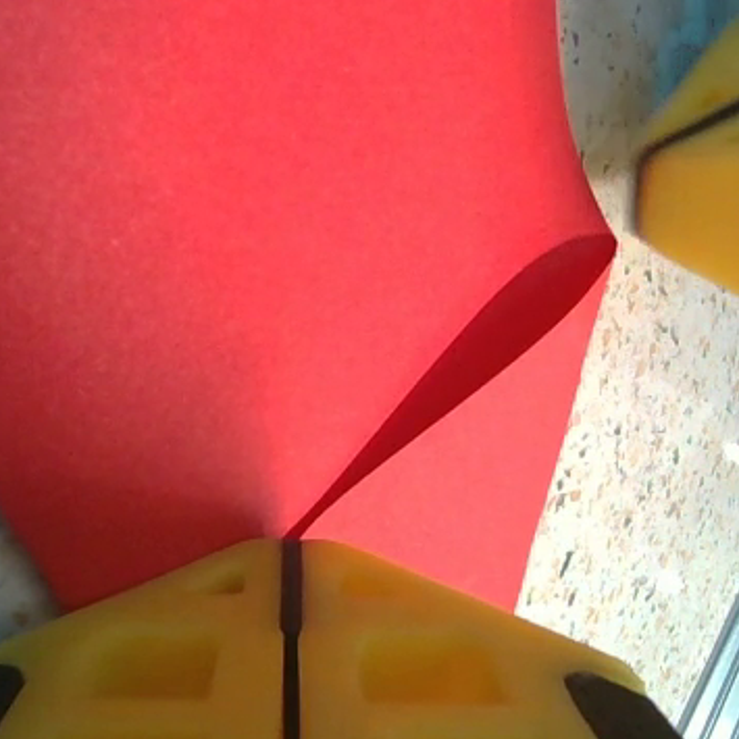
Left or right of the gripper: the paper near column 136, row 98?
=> Left.
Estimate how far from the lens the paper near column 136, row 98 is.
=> 7.1 cm.
